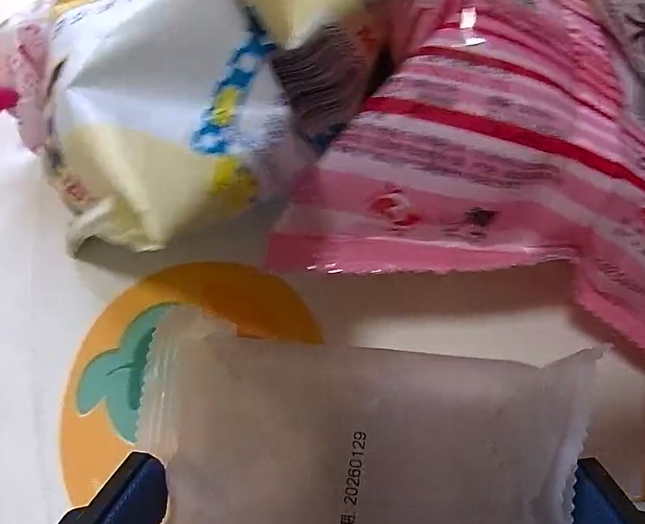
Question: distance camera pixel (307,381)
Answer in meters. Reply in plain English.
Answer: Pixel (307,381) sits 0.115 m from the camera.

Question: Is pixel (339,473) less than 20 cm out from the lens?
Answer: Yes

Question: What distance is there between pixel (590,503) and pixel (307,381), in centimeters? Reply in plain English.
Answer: The estimated distance from pixel (307,381) to pixel (590,503) is 7.2 cm.

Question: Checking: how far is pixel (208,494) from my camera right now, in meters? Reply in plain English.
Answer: The z-distance from the camera to pixel (208,494) is 0.107 m.

